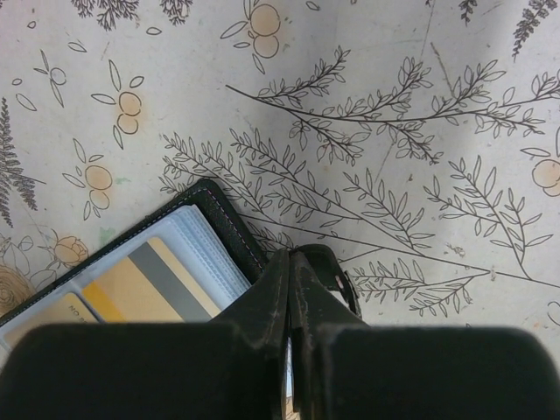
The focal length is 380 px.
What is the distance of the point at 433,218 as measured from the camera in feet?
0.440

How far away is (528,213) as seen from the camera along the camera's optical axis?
12.6cm

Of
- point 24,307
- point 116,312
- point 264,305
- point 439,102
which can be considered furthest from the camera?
point 24,307

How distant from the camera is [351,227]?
143 mm

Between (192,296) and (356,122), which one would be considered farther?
(192,296)

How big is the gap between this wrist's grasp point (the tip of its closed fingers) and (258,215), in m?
0.022

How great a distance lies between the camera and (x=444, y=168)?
0.417 feet

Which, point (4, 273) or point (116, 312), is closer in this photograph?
point (116, 312)

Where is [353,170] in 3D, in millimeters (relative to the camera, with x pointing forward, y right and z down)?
(135, 26, -14)

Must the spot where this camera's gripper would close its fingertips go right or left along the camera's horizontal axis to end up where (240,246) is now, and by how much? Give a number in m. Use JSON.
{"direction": "left", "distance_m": 0.020}

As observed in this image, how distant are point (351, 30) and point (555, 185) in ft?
0.275

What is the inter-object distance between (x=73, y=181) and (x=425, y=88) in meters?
0.146

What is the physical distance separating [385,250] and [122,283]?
109mm

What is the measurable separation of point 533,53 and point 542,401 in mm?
115

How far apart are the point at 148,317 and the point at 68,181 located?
6.8 cm

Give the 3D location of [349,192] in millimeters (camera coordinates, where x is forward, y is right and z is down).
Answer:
(138, 26, -6)

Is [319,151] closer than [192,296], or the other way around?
[319,151]

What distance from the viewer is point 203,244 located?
0.149 meters

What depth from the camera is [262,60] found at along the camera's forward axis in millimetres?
130

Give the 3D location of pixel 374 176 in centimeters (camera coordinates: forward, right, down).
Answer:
(13.4, 3.4, -1.2)

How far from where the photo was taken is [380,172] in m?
0.133

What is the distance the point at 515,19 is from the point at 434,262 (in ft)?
0.272

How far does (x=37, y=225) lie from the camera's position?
0.180 m

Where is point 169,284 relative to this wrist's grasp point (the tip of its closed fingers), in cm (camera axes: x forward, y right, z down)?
(0.8, -5.0, 1.1)

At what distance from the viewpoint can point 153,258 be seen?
153 millimetres

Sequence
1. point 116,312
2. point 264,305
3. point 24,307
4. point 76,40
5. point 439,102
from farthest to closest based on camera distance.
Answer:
1. point 24,307
2. point 116,312
3. point 76,40
4. point 439,102
5. point 264,305

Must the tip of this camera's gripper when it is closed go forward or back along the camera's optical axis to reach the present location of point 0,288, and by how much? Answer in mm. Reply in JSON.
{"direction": "forward", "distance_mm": 52}
